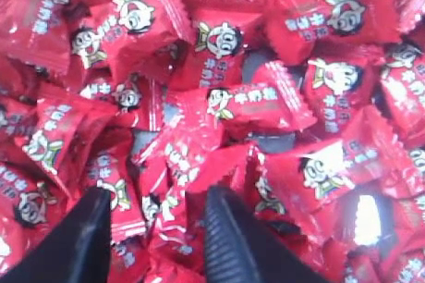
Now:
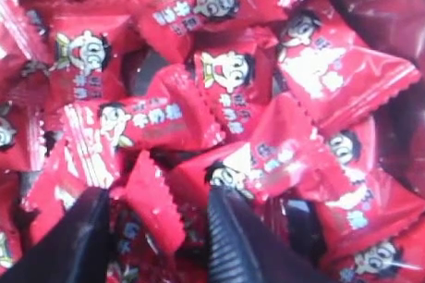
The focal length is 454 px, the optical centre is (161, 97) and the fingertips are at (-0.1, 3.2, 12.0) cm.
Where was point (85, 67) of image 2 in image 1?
[217, 52]
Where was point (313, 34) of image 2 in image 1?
[415, 60]
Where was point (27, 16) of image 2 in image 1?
[183, 3]
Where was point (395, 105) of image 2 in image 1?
out of view
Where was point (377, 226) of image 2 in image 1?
out of view
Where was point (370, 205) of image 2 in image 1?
out of view
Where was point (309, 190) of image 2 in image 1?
[388, 186]
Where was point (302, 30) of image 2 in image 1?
[405, 55]
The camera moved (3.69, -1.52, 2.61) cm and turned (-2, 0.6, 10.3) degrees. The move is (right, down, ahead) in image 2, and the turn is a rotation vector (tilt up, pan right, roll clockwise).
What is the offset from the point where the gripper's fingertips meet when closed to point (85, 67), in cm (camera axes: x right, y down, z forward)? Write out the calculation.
In image 1: (217, 52)
Lens distortion: small
Without the rotation = (217, 52) rotated by (2, -0.6, -10.3) degrees = (202, 27)
Parallax in x = 202 - 85 = 117 px
Pixels from centre = 202 - 161 = 41 px
Depth = (focal length * move right - pixels from centre * move ahead) / parallax = (454 * 3.69 - 41 * 2.61) / 117 = (1675.26 - 107.01) / 117 = 1568.25 / 117 = 13.4 cm
Right of the camera = (x - centre x) * depth / focal length = (85 - 161) * 13.4 / 454 = -2.2 cm
Down from the camera = (y - centre y) * depth / focal length = (67 - 97) * 13.4 / 454 = -0.9 cm
From the fingertips = (right, down, depth) - fingertips = (-2.2, -0.9, 13.4) - (-0.1, 3.2, 12.0) = (-2.1, -4.1, 1.4) cm
Would the fingertips close on that exact spot? no
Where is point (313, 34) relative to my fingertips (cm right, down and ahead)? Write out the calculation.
In image 1: (415, 60)
Lens distortion: small
Without the rotation = (415, 60) rotated by (2, -0.6, -10.3) degrees = (398, 0)
Parallax in x = 398 - 313 = 85 px
Pixels from centre = 398 - 161 = 237 px
Depth = (focal length * move right - pixels from centre * move ahead) / parallax = (454 * 3.69 - 237 * 2.61) / 85 = (1675.26 - 618.57) / 85 = 1056.69 / 85 = 12.4 cm
Right of the camera = (x - centre x) * depth / focal length = (313 - 161) * 12.4 / 454 = 4.2 cm
Down from the camera = (y - centre y) * depth / focal length = (34 - 97) * 12.4 / 454 = -1.7 cm
From the fingertips = (right, down, depth) - fingertips = (4.2, -1.7, 12.4) - (-0.1, 3.2, 12.0) = (4.3, -4.9, 0.4) cm
Would the fingertips close on that exact spot? no
